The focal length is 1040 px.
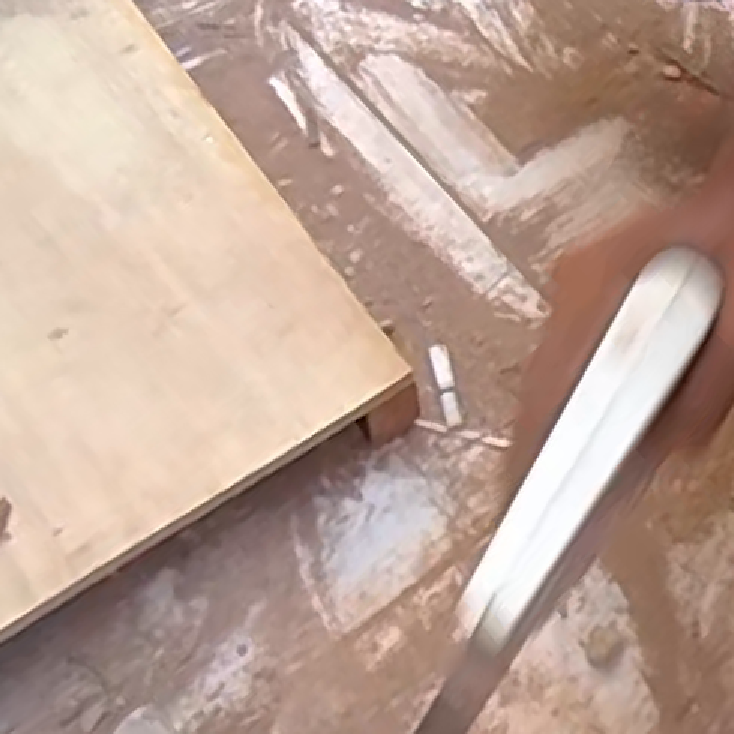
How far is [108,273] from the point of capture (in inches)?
21.10

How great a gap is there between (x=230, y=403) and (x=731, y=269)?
0.25 m

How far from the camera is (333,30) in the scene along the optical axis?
0.68 m

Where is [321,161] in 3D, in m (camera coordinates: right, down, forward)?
(-0.028, -0.126, 0.631)

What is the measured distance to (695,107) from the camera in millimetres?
646

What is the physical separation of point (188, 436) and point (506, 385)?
17.1 cm

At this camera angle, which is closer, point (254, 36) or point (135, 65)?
point (135, 65)

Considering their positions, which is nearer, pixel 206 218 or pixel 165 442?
pixel 165 442

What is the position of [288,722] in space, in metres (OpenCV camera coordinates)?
(-0.032, 0.152, 0.496)

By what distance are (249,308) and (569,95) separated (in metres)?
0.27

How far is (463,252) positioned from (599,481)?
0.29 m

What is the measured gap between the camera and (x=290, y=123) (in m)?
0.64

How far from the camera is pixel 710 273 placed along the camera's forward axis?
32.8 centimetres

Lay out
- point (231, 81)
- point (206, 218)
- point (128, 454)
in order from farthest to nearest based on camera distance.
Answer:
1. point (231, 81)
2. point (206, 218)
3. point (128, 454)

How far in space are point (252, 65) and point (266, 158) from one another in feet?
0.26

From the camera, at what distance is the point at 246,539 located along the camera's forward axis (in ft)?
1.74

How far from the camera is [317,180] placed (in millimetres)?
624

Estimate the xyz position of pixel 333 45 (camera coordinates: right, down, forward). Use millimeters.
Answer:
(-23, -214, 675)

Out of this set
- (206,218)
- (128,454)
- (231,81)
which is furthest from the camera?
(231,81)

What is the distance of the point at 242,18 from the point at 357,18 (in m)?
0.08

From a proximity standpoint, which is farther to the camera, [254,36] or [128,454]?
[254,36]

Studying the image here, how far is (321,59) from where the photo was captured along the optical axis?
66.8cm

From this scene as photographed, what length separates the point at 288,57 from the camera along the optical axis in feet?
2.19
